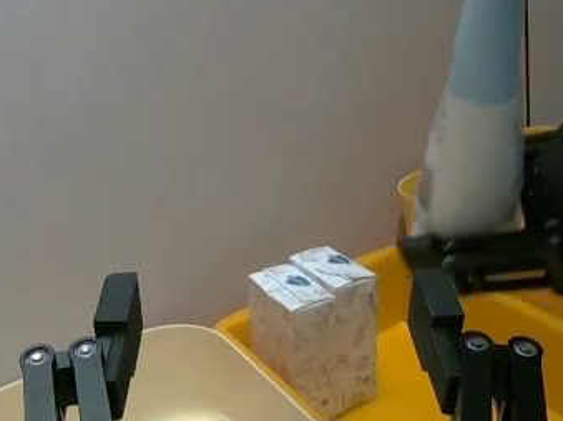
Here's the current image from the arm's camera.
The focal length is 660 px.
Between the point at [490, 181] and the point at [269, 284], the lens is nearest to the point at [490, 181].
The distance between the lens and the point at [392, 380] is 19.7 inches.
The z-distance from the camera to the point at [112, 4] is 15.4 inches.
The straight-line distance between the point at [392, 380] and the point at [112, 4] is 13.2 inches.
